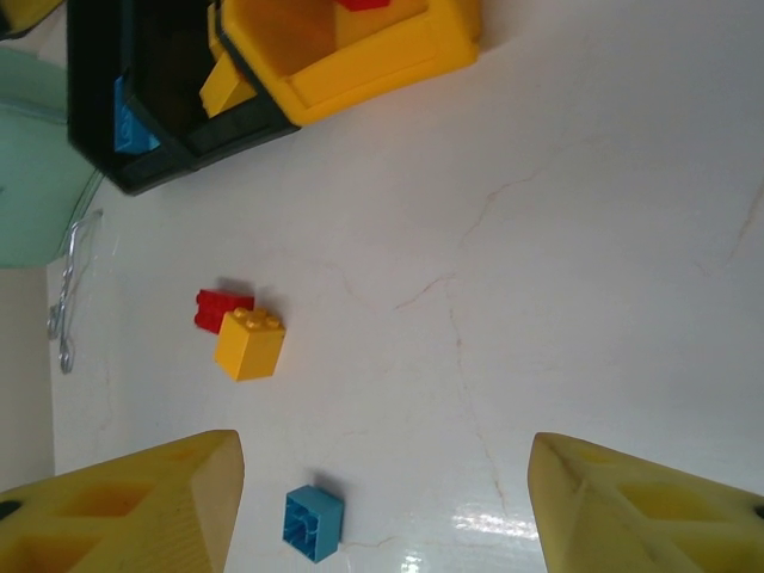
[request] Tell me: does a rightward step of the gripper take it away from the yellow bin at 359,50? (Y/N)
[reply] Y
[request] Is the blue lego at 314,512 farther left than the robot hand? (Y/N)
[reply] Y
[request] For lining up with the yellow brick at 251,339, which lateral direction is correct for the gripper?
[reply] left
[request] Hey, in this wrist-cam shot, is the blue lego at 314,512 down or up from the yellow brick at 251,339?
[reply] down
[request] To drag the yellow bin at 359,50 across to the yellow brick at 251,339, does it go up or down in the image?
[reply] down
